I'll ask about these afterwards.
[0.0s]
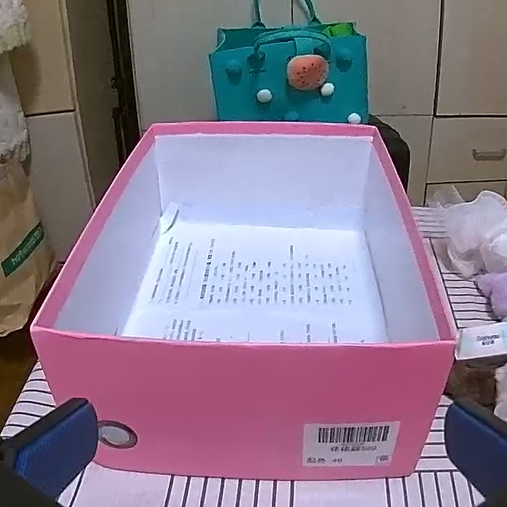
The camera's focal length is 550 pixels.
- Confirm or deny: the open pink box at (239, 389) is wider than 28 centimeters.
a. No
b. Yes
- a
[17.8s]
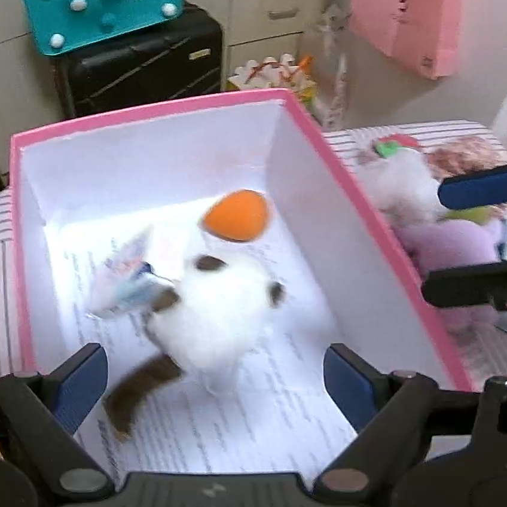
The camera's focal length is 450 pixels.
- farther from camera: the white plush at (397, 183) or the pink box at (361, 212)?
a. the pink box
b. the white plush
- b
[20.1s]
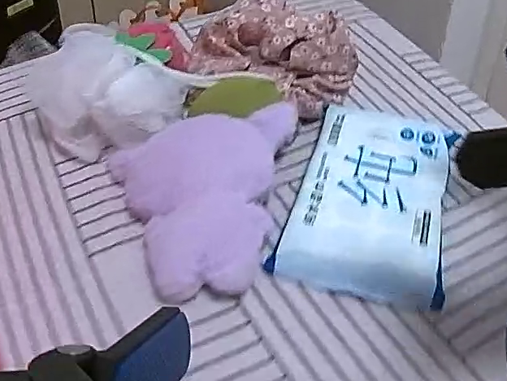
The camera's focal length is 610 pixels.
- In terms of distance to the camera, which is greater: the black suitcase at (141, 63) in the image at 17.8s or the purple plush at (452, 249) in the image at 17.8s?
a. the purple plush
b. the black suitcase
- b
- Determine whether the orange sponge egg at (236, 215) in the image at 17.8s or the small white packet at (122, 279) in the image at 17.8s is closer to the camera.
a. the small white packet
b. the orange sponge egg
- a
